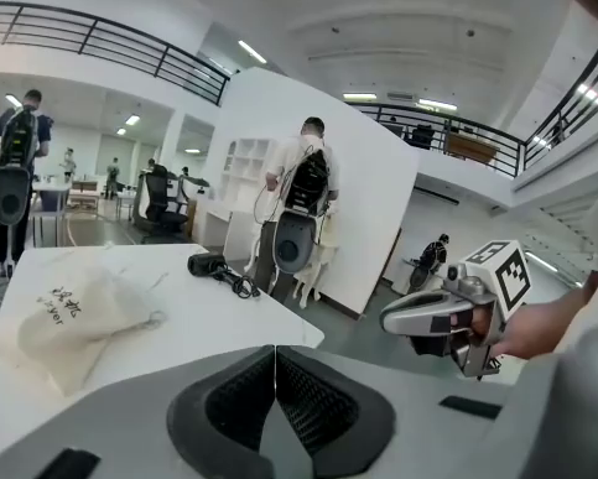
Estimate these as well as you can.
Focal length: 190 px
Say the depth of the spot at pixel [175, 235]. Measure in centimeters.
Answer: It's roughly 281.9 cm from the lens.
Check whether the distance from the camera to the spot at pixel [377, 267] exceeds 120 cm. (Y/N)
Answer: Y
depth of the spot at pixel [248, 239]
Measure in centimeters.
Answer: 280.8 cm, roughly.
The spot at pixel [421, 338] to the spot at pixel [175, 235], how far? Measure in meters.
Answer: I get 3.487 m.
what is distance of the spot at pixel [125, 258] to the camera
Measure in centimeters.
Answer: Roughly 46.3 cm from the viewpoint.
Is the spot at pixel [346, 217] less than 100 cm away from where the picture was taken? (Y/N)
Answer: N
